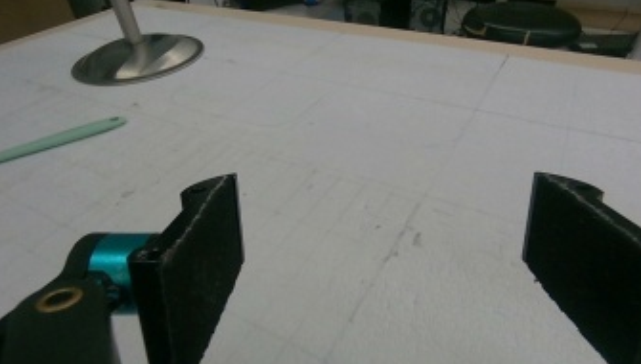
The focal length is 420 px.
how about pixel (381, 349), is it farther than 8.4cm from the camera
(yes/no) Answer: yes
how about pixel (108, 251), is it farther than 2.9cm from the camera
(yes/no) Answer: yes
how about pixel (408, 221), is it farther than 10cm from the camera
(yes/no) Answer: yes
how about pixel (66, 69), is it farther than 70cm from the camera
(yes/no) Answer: no
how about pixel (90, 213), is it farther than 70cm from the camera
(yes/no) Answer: no
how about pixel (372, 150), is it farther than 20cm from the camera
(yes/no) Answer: yes
